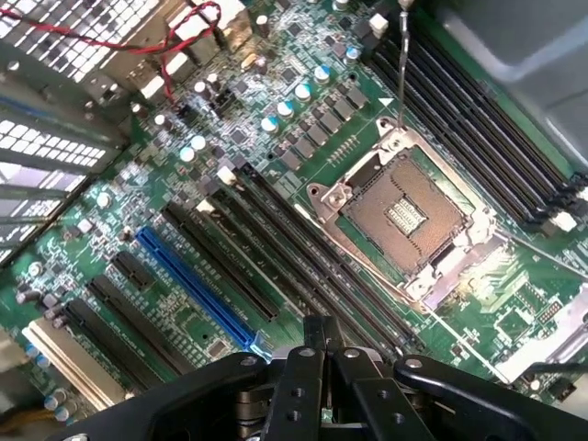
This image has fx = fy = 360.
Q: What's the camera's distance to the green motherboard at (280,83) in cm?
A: 21.0 centimetres.
